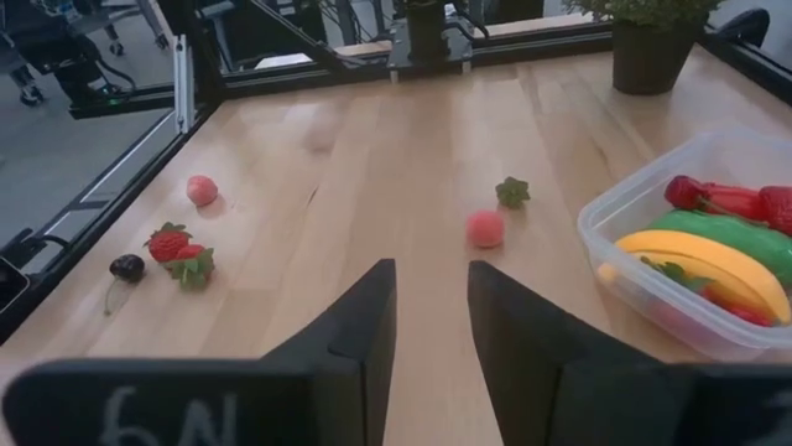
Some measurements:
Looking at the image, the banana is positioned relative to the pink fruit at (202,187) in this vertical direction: down.
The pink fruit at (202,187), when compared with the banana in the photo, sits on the left.
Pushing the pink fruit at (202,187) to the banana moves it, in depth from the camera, closer
